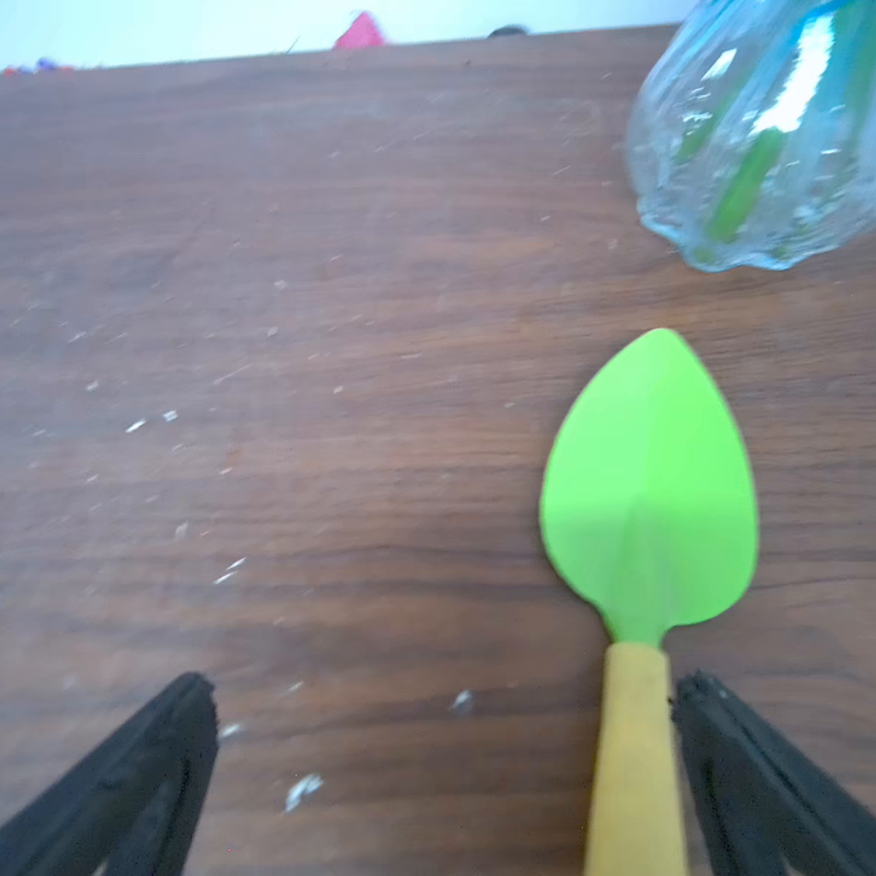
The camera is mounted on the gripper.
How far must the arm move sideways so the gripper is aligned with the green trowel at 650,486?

77mm to the right

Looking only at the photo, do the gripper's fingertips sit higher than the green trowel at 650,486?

no

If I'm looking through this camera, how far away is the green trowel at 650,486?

179mm

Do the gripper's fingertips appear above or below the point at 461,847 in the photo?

above

